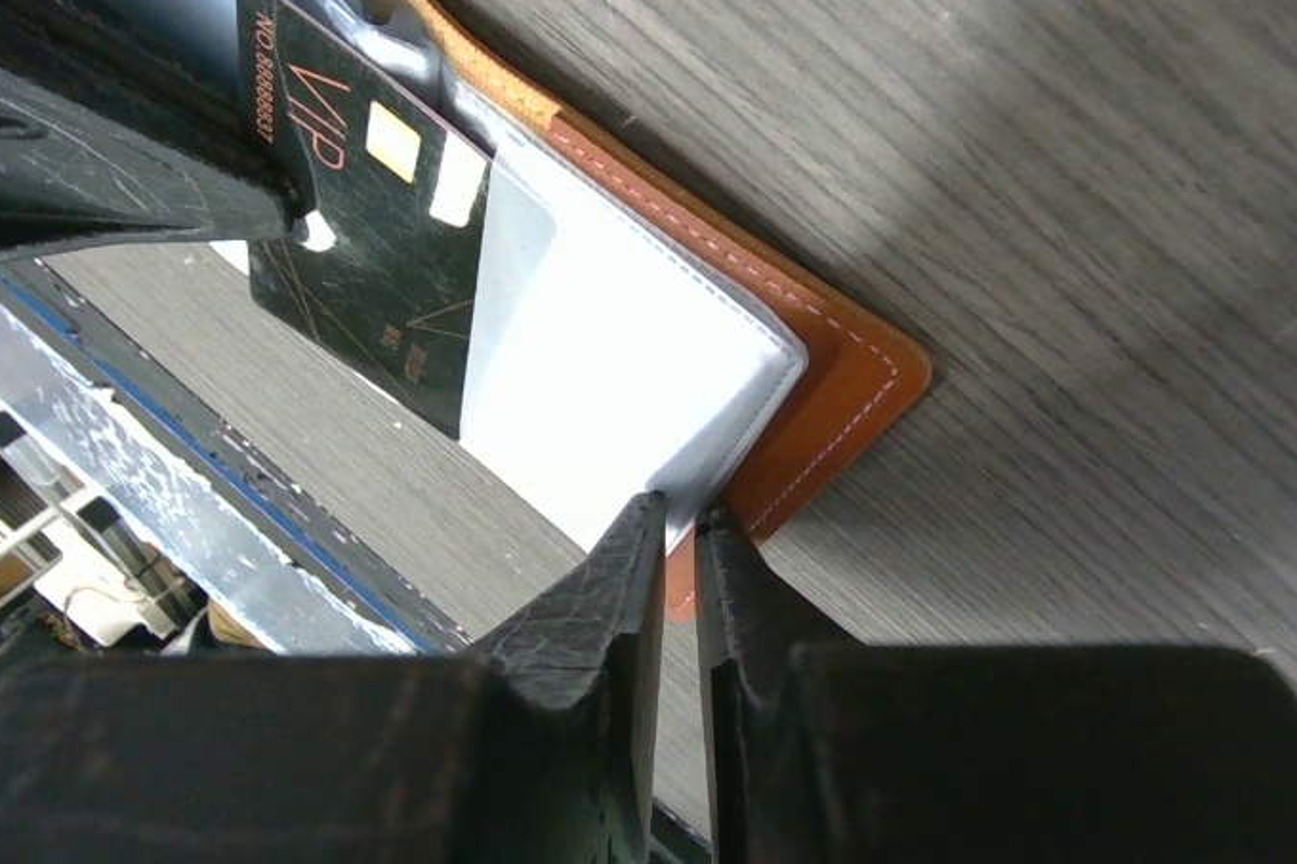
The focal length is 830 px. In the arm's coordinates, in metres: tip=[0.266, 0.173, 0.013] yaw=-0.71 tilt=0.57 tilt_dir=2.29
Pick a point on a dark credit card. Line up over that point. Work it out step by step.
Dark credit card: at (369, 283)
Spot straight below the gripper: (698, 490)
Offset right in the picture ≈ -0.063 m
Offset up in the picture ≈ 0.030 m
Picture right, in the arm's axes = (cos(yaw), sin(yaw)) = (cos(-0.71), sin(-0.71)) = (0.758, -0.652)
Picture up, in the arm's axes = (-sin(yaw), cos(yaw)) = (0.652, 0.758)
Move = offset right * picture right + offset up * picture up = -0.063 * (0.758, -0.652) + 0.030 * (0.652, 0.758) = (-0.028, 0.064) m
Target = tip + move = (0.266, 0.173) + (-0.028, 0.064) = (0.238, 0.237) m
Length of the move = sqrt((-0.028)^2 + 0.064^2) = 0.070 m
Already lined up (within 0.02 m)? 0.070 >= 0.02, so no
